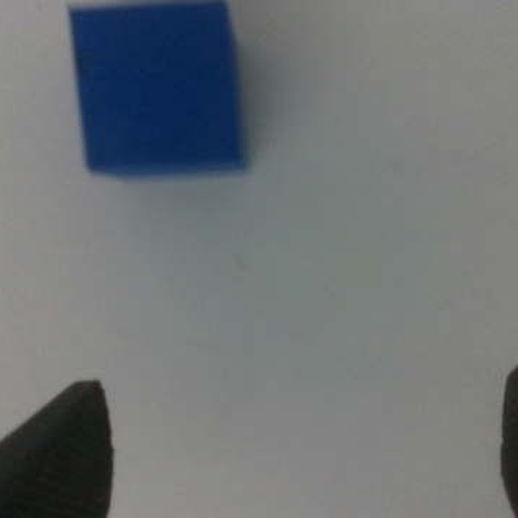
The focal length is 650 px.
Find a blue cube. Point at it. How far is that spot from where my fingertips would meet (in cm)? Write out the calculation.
Where the fingertips would meet: at (310, 429), depth ≈ 11.9 cm
Blue cube: at (158, 87), depth ≈ 20.4 cm
Ahead = object depth - fingertip depth = 20.4 - 11.9 = 8.5 cm
Right of the fingertips ≈ -4.4 cm
Down from the fingertips ≈ -8.5 cm
Total distance = √(ahead² + right² + down²) = √(8.5² + (-4.4)² + (-8.5)²) = 12.8 cm
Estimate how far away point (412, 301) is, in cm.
26.0
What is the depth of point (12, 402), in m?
0.257
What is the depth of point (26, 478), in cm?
8.9
